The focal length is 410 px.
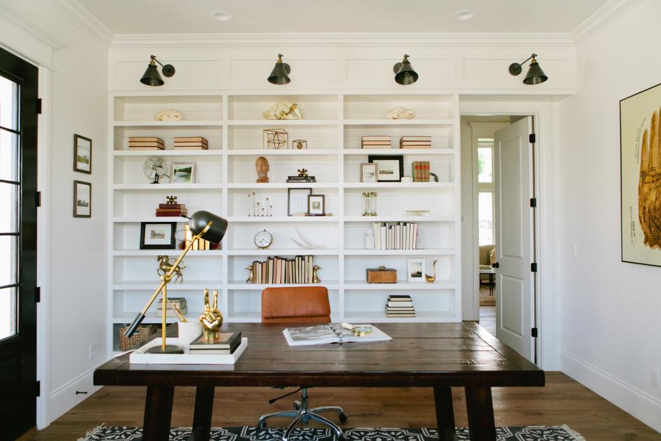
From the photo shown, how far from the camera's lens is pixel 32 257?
8.55 feet

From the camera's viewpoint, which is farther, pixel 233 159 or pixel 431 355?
pixel 233 159

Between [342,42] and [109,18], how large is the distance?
1.86m

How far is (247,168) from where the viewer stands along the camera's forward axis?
380cm

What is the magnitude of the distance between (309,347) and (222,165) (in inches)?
93.1

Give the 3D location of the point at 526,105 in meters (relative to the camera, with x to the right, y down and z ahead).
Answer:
(1.80, -1.05, 3.73)

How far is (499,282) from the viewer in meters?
4.28

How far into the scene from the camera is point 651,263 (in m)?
2.59

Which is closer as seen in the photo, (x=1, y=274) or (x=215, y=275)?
(x=1, y=274)

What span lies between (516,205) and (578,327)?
120 cm

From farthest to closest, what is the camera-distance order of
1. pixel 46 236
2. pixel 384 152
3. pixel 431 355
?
1. pixel 384 152
2. pixel 46 236
3. pixel 431 355

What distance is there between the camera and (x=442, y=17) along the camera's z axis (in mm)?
3178

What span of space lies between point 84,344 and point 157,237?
39.9 inches

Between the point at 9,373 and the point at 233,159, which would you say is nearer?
the point at 9,373

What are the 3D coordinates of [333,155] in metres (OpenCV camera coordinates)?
(0.03, -0.57, 3.56)

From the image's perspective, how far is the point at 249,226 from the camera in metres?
3.78

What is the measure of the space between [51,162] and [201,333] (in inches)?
73.0

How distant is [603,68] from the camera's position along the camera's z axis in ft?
10.3

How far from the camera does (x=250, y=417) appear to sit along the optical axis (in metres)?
2.73

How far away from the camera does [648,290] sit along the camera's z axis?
8.73 feet

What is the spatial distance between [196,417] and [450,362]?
4.77 feet

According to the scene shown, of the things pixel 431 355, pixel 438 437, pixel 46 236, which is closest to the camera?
pixel 431 355

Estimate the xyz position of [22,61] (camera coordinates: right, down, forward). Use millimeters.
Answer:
(-1924, -991, 2539)
